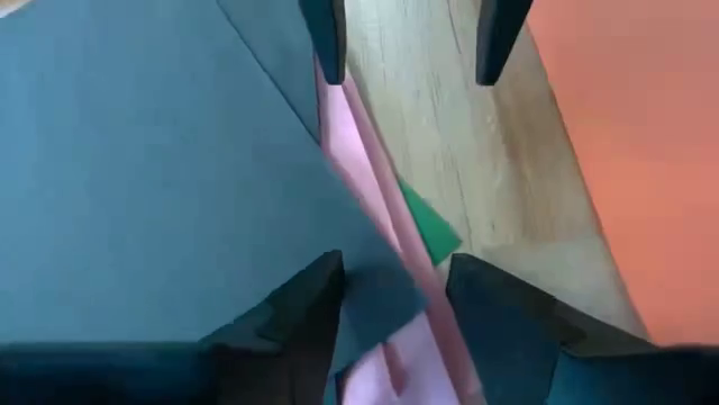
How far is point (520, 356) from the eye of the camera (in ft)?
0.23

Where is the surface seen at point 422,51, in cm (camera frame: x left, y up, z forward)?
(-2.2, 5.6, 13.0)

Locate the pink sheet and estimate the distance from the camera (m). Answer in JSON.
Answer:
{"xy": [365, 181], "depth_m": 0.115}

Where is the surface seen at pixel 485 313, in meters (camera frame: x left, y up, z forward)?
(-0.028, -0.024, 0.083)

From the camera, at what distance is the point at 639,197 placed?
97 mm

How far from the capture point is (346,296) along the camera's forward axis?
104 mm

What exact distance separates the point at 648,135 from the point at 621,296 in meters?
0.05

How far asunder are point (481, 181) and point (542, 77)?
42 millimetres

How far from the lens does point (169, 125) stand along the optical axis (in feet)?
0.46

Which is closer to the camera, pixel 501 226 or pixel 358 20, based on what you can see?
pixel 501 226

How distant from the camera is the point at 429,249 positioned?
10.5cm

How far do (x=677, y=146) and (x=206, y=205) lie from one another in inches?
5.64

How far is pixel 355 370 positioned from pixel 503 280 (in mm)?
45

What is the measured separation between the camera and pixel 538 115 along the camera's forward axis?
11.2 cm

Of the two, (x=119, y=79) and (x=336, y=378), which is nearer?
(x=336, y=378)

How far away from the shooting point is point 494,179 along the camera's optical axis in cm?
10.7

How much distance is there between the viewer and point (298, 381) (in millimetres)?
61

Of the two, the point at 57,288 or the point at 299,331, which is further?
the point at 57,288
